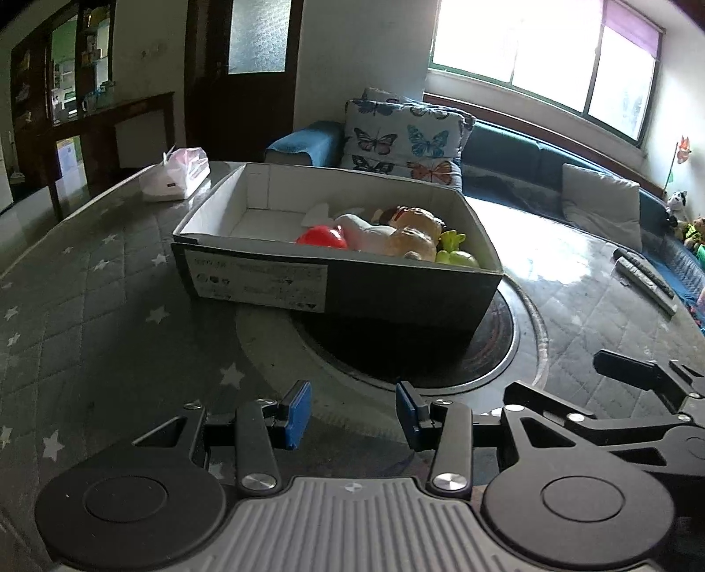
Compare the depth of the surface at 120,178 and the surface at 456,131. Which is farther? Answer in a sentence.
My answer is the surface at 120,178.
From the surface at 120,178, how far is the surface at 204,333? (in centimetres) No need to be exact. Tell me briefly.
Approximately 299cm.
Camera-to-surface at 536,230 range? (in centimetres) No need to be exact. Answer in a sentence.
The surface at 536,230 sits about 51cm away.
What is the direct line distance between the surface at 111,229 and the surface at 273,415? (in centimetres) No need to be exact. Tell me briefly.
45cm
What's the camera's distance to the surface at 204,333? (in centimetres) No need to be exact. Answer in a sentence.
The camera is 25cm from the surface at 204,333.
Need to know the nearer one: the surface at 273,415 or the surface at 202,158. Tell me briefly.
the surface at 273,415
